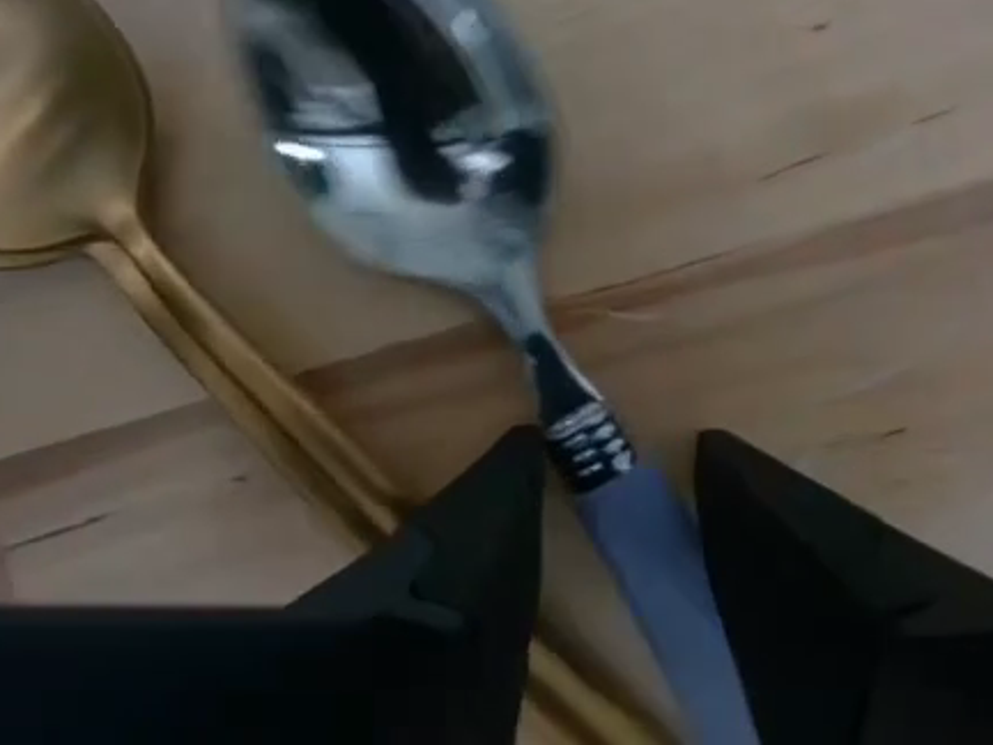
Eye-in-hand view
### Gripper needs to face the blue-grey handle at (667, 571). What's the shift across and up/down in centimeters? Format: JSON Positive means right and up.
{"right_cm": 0.5, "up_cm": -1.2}

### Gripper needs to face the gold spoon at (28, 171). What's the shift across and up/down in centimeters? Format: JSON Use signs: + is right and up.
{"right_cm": -7.6, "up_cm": 4.4}

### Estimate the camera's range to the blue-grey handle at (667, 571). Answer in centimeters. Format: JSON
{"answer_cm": 10.6}

